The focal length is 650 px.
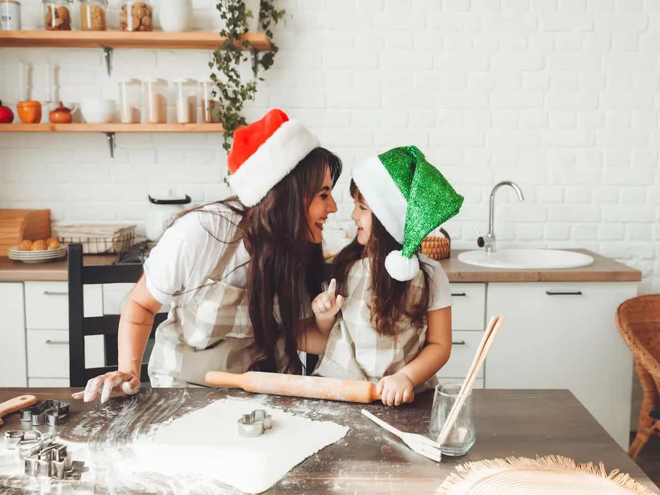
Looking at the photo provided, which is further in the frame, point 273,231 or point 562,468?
point 273,231

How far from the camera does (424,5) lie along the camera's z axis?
319cm

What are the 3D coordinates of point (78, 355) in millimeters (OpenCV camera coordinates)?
(-676, 290, 1759)

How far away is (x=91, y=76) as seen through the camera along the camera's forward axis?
3.24 metres

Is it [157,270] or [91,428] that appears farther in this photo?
[157,270]

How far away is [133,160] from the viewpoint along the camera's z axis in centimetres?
329

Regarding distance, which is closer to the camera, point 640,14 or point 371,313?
point 371,313

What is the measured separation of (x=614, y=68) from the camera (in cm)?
322

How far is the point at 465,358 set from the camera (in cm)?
277

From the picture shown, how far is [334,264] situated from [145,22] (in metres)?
1.83

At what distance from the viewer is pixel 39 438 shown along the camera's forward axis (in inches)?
47.6

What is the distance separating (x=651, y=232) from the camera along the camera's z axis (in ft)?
10.9

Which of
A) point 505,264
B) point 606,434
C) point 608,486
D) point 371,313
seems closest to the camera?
point 608,486

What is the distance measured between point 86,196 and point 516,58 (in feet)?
7.38

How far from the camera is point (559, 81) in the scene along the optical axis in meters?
3.23

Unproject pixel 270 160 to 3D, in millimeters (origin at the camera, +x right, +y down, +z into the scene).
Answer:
(-158, -230, 1729)

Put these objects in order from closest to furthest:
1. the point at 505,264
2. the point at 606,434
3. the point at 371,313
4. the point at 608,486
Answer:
the point at 608,486, the point at 606,434, the point at 371,313, the point at 505,264

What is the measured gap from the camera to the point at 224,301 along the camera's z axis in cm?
171

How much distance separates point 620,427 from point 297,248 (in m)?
1.82

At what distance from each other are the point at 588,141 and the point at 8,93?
2892 millimetres

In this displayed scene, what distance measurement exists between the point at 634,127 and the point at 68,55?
9.27 feet

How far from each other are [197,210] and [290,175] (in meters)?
0.27

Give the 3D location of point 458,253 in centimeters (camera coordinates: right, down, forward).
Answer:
(62, 3, 314)
